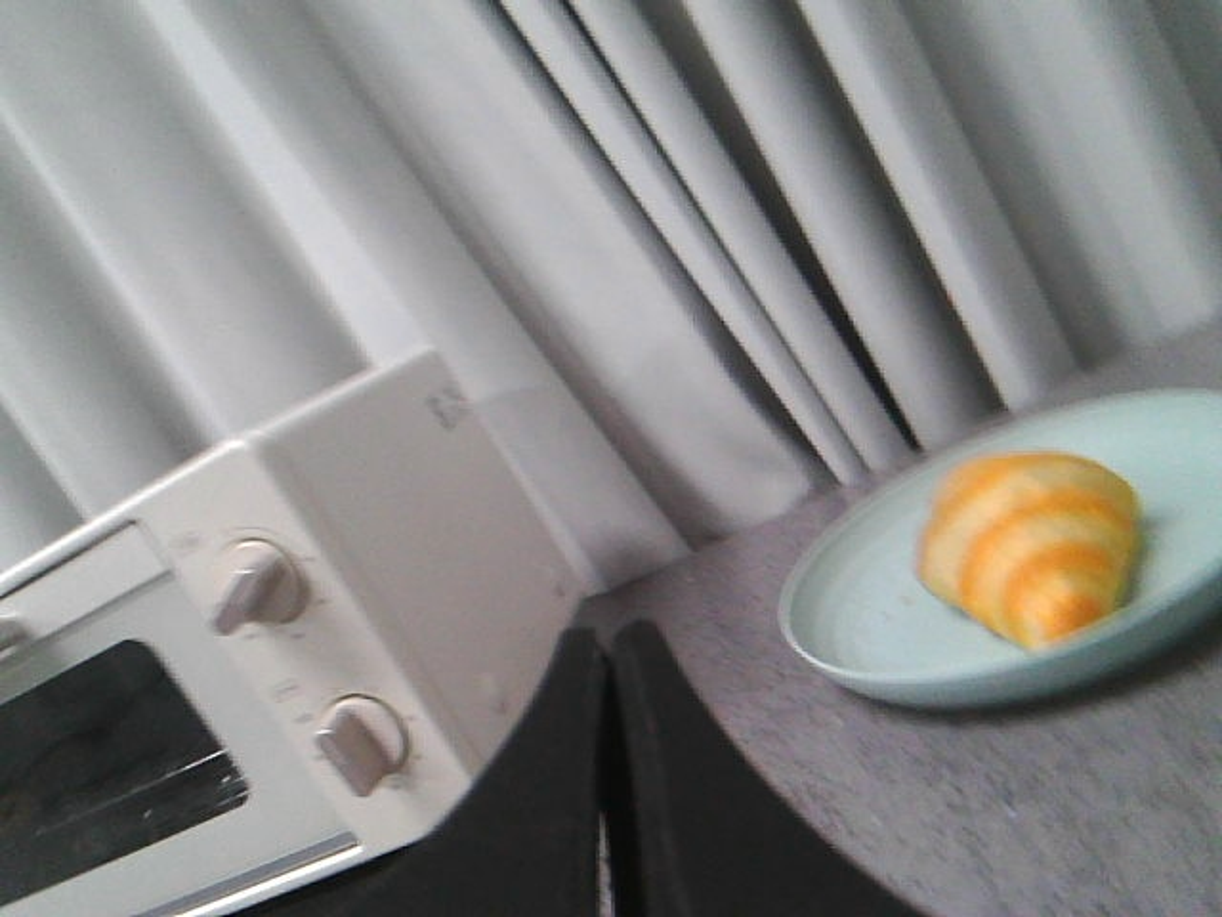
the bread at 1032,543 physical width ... 81 millimetres
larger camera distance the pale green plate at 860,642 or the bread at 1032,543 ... the pale green plate
